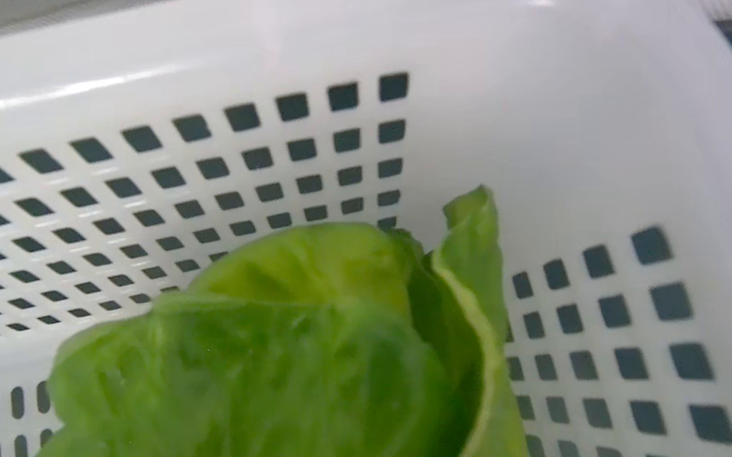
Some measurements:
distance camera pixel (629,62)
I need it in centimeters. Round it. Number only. 10
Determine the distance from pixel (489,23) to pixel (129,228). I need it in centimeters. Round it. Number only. 10
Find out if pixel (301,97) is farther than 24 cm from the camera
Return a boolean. false
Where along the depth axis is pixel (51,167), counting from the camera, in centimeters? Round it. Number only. 11
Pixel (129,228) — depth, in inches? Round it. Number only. 5
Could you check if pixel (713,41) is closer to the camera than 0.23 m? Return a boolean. true
